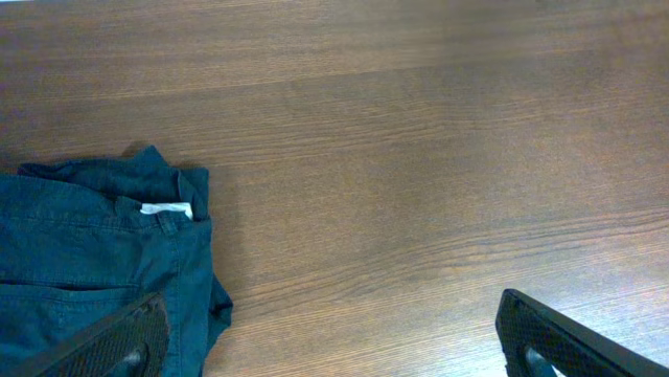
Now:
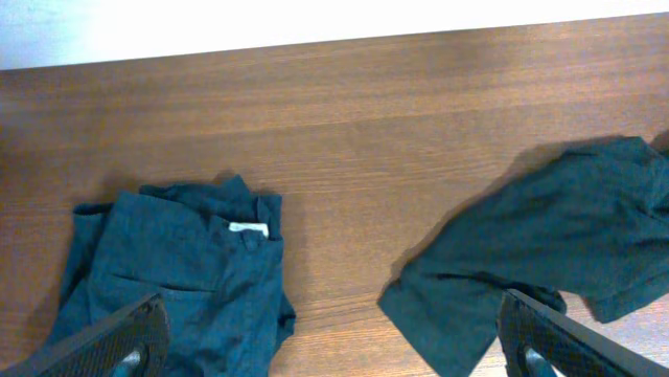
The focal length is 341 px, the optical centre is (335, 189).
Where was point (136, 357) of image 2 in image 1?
on the gripper
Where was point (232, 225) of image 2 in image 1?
[145, 207]
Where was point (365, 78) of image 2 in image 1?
[300, 30]
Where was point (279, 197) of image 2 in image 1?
[205, 170]
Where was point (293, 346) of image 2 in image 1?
[231, 338]
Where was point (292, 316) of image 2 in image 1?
[227, 305]
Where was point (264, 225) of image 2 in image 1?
[187, 204]
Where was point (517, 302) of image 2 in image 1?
on the gripper
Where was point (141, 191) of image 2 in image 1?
[21, 171]
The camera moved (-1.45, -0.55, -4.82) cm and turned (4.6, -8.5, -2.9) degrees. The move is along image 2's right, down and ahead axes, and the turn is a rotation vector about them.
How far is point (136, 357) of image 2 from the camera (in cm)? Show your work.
Same point in image 1: it moves with the camera, so can't triangulate
Estimated depth ~ 8.2 cm
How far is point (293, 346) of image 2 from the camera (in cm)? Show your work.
Same point in image 1: (231, 338)
Lens distortion: small
Without the rotation = (231, 338) rotated by (-4.6, 8.5, 2.9) degrees = (273, 362)
Parallax in x = 273 - 293 = -20 px
Pixels from centre = 273 - 335 = -62 px
Depth = (focal length * move right - pixels from centre * move ahead) / parallax = (341 * (-1.45) - (-62) * (-4.82)) / (-20) = (-494.45 - 298.84) / (-20) = -793.29 / (-20) = 39.7 cm
